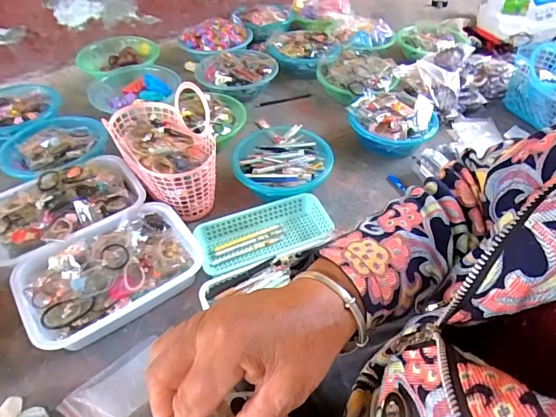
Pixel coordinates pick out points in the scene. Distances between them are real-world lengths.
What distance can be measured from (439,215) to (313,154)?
0.670m

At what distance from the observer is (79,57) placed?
1.390 meters

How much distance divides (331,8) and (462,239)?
4.865ft

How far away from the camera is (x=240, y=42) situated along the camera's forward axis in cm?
139.7

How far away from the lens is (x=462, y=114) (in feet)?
3.773

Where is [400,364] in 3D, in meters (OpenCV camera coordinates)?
(0.071, 0.090, 0.233)

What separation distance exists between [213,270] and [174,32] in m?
1.143

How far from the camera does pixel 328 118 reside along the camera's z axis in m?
1.211

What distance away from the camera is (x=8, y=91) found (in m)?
1.224

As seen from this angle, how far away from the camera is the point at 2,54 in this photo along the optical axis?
1370mm

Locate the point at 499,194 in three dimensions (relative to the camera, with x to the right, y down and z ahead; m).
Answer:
(0.173, -0.011, 0.308)

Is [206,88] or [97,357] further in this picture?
[206,88]

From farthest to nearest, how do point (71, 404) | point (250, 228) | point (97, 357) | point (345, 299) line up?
point (250, 228)
point (97, 357)
point (71, 404)
point (345, 299)

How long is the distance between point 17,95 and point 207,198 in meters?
0.714

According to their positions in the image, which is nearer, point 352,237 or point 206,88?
point 352,237

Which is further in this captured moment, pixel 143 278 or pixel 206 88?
pixel 206 88

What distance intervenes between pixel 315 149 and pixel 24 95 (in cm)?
84.1

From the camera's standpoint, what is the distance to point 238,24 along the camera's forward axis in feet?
4.733

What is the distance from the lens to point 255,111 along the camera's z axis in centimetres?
124.1

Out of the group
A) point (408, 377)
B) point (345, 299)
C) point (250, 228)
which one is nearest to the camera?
point (408, 377)

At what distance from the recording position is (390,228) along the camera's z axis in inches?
11.70

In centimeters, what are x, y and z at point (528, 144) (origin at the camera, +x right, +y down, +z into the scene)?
(19.6, -5.0, 30.6)

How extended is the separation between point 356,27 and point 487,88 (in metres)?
0.494
